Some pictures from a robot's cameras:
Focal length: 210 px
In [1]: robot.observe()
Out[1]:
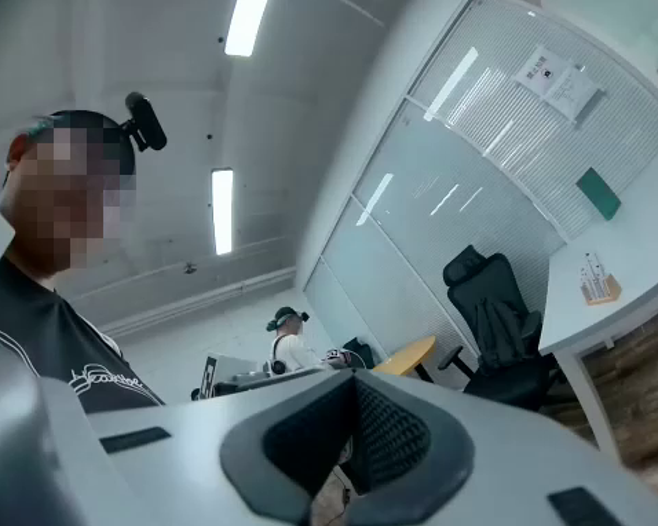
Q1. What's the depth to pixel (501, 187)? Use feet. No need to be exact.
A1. 4

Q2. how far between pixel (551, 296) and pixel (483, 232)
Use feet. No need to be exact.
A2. 3

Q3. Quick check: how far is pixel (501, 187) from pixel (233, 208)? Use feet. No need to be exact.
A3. 12

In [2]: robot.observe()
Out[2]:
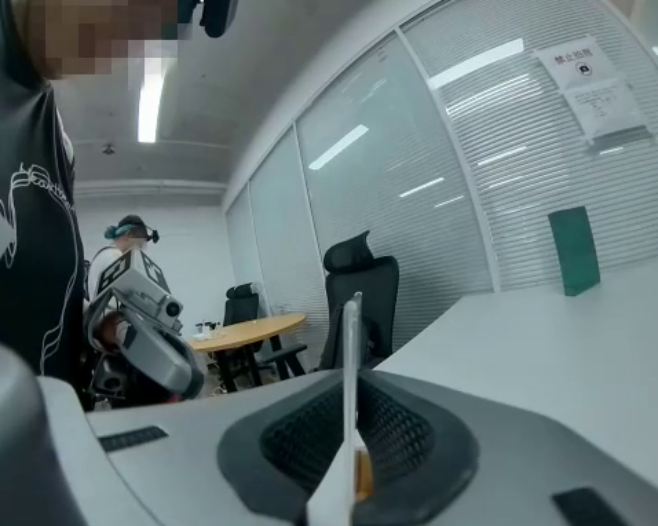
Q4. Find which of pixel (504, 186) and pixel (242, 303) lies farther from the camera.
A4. pixel (242, 303)

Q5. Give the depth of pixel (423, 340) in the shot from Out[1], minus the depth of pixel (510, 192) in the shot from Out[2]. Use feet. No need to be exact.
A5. 4

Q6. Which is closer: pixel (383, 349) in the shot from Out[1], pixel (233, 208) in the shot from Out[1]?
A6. pixel (383, 349) in the shot from Out[1]

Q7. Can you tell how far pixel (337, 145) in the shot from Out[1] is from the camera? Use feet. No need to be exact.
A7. 7

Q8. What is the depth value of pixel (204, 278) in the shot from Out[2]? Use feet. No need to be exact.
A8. 11

